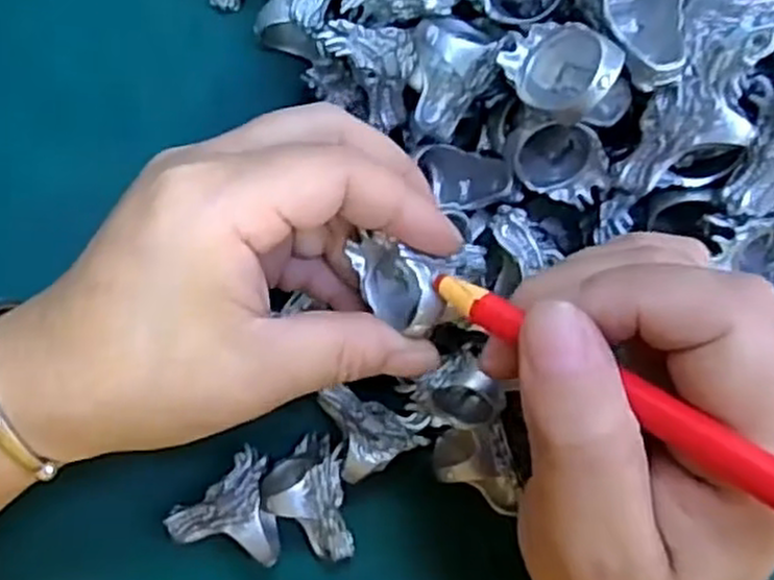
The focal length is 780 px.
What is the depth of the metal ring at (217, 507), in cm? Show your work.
Opposite edges: (248, 446), (248, 556)
Actual span ≈ 3.7 cm
Span in the image = 556 - 446 = 110 px
Depth = focal length * actual span / span in the image = 780 * 3.7 / 110 = 26.2 cm
